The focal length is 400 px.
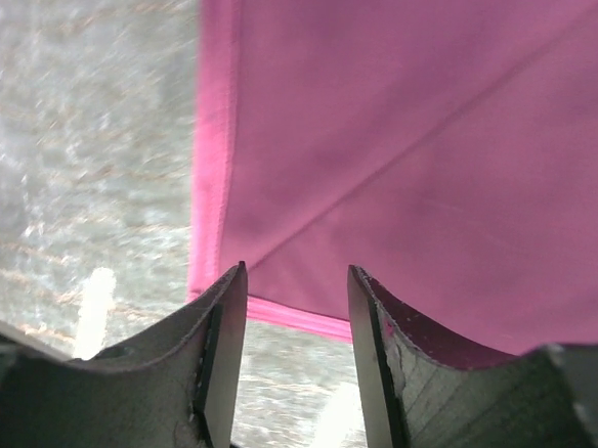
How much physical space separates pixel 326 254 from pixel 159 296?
0.378ft

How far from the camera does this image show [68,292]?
277 millimetres

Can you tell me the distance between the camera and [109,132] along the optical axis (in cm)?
23.3

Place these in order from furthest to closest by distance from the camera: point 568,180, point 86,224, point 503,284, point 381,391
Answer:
point 86,224 > point 503,284 > point 568,180 > point 381,391

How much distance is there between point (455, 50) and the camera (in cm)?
17.6

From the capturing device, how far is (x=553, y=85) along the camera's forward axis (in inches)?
6.70

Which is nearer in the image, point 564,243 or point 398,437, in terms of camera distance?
point 398,437

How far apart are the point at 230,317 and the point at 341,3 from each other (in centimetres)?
15.0

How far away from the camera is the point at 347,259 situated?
217mm

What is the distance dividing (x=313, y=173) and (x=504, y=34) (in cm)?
10.6

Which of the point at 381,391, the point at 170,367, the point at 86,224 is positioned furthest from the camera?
the point at 86,224

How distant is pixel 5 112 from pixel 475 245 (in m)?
0.288

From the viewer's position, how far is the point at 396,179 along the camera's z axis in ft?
0.651

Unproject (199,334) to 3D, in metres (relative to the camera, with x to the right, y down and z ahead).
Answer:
(-0.022, 0.024, 0.087)

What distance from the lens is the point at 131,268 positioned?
0.257 meters

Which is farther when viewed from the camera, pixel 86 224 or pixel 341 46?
pixel 86 224

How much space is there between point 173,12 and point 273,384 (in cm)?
22.1

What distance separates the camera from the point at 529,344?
204mm

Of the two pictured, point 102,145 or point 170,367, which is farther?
point 102,145

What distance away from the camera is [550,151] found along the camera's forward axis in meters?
0.178

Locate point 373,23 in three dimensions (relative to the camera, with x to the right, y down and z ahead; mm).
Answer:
(34, -92, 181)

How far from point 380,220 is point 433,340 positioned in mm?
129

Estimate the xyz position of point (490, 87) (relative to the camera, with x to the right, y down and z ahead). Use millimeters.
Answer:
(86, -61, 176)
